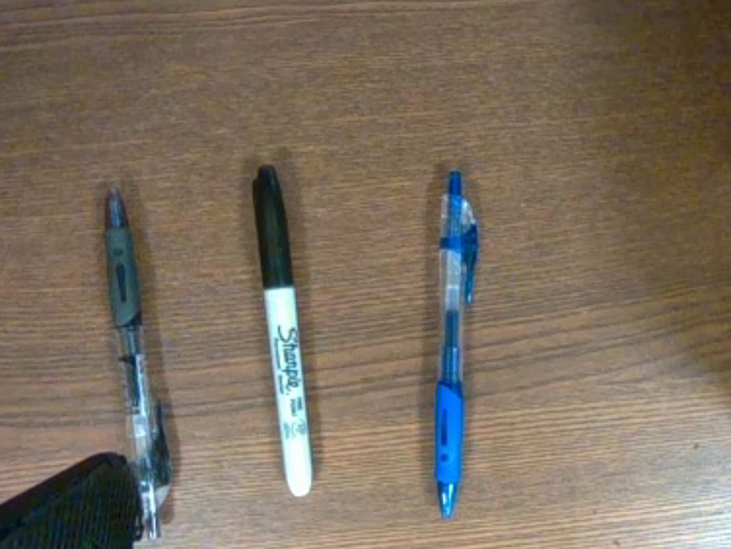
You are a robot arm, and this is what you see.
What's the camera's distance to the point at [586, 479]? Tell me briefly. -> It's 263 mm away.
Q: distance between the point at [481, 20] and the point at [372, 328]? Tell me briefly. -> 141 mm or so.
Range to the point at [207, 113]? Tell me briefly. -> Approximately 279 mm.
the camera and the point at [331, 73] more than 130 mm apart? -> yes
